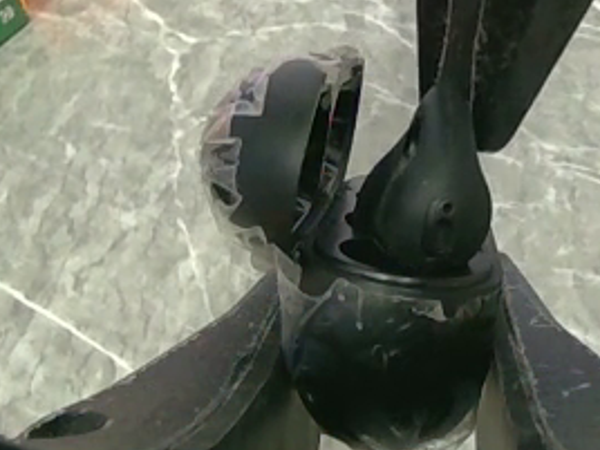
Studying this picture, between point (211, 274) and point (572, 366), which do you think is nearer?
point (572, 366)

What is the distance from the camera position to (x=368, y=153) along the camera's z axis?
1.721ft

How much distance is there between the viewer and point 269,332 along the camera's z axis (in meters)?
0.106

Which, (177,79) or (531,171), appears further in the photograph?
(177,79)

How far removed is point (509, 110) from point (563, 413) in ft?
0.141

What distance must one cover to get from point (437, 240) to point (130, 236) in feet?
1.404

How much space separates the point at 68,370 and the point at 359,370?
387 millimetres

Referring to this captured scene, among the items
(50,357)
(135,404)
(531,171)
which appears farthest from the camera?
(531,171)

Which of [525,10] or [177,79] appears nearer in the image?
[525,10]

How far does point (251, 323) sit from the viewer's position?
109 millimetres

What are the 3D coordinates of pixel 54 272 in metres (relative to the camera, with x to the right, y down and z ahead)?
(-0.130, 0.024, 0.503)

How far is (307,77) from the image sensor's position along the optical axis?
96 mm

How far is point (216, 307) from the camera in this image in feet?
1.535

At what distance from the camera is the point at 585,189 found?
18.88 inches

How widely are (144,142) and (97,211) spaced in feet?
0.191

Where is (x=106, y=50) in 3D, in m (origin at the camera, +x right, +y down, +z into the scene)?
(-0.134, -0.123, 0.636)

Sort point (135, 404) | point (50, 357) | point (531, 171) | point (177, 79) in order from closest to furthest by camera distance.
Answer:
point (135, 404) → point (50, 357) → point (531, 171) → point (177, 79)

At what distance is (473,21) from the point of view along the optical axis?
10.0 centimetres

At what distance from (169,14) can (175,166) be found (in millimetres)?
162

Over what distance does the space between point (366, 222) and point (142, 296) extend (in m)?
0.392

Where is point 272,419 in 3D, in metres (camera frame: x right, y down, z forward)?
(-0.003, 0.021, 0.098)

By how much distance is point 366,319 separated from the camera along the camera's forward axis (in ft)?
0.301

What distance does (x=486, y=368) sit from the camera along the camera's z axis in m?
0.099
